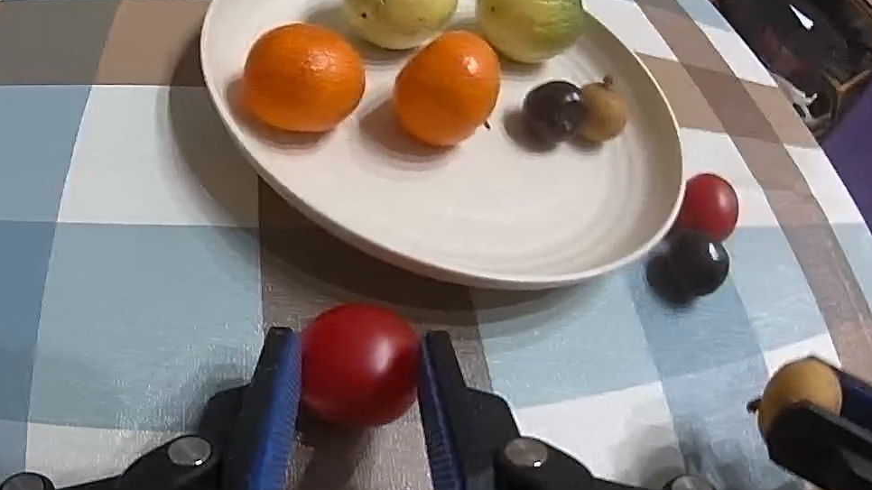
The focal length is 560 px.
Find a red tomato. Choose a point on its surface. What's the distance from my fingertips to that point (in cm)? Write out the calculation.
Where the fingertips would meet: pixel (357, 345), depth ≈ 13.1 cm
Red tomato: pixel (358, 377), depth ≈ 12.4 cm
Forward = object depth - fingertip depth = 12.4 - 13.1 = -0.7 cm
Right of the fingertips ≈ 0.0 cm
Down from the fingertips ≈ 0.6 cm
Straight-line distance = √(forward² + right² + down²) = √((-0.7)² + 0.0² + 0.6²) = 0.9 cm
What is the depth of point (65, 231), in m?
0.157
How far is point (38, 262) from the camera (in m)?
0.149
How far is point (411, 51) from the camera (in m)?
0.238
